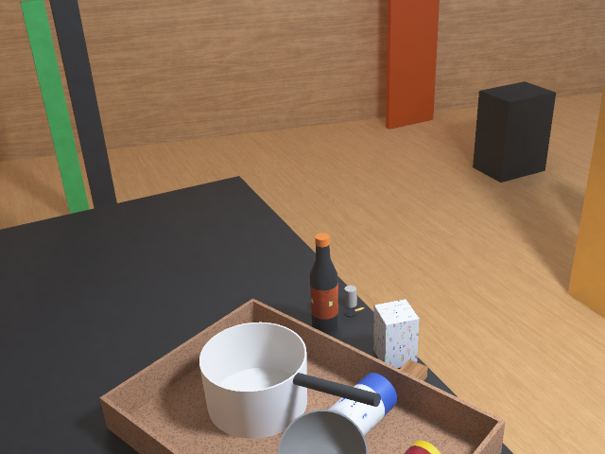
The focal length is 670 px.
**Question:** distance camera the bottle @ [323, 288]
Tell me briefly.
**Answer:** The depth of the bottle @ [323, 288] is 1.43 metres.

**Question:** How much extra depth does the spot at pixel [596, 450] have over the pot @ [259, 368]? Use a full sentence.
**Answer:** Along the viewing axis, the spot at pixel [596, 450] lies beyond the pot @ [259, 368] by 0.64 metres.

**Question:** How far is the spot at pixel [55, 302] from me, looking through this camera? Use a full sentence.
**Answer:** The spot at pixel [55, 302] is at a depth of 1.64 metres.

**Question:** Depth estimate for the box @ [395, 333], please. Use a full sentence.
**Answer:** Along the camera's viewing axis, the box @ [395, 333] is 1.33 metres out.

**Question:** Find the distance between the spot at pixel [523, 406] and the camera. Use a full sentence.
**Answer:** From the viewpoint of this photo, the spot at pixel [523, 406] is 2.20 metres away.

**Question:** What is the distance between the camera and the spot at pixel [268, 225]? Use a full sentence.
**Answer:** Relative to the camera, the spot at pixel [268, 225] sits at a depth of 1.94 metres.

